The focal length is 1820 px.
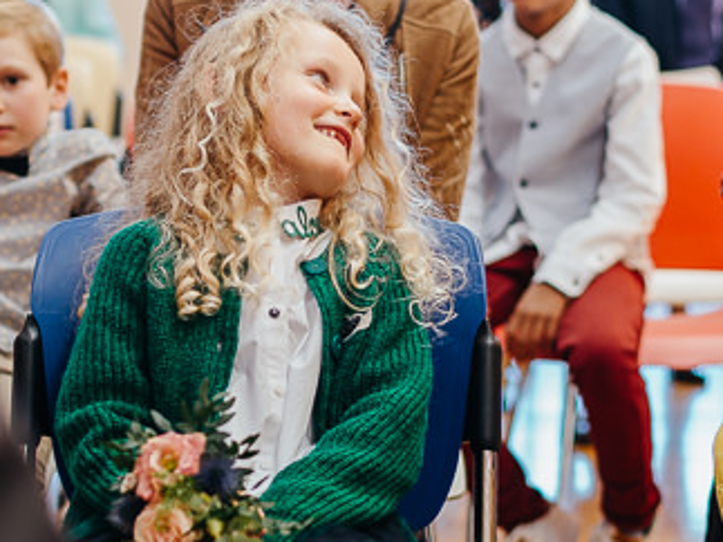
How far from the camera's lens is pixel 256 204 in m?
2.29

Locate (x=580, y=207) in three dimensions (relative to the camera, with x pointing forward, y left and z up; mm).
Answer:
(3738, -446, 129)

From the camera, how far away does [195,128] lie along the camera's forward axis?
7.71 feet

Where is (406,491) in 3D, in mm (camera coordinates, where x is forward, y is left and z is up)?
(2185, -54, -265)

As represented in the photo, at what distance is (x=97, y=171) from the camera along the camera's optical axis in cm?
329

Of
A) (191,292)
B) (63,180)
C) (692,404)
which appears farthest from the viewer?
(692,404)

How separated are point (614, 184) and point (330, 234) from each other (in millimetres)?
1513

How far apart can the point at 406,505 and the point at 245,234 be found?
0.40 m

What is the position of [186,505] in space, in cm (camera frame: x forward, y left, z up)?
(194, 19, -25)

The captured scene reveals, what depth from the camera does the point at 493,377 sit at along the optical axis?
7.22 ft

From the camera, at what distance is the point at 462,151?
302 centimetres

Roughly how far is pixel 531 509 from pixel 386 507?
5.17ft

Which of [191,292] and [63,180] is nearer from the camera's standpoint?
[191,292]

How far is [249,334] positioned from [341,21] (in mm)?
488

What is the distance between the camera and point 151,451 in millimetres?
1982

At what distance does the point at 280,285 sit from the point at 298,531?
35 cm

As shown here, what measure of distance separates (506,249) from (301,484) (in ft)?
5.73

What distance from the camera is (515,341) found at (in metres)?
3.62

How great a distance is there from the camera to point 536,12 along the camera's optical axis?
3.85 m

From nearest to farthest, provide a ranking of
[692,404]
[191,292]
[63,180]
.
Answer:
[191,292] < [63,180] < [692,404]

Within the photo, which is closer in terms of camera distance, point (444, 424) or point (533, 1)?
point (444, 424)

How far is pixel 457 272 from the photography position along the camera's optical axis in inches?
92.1
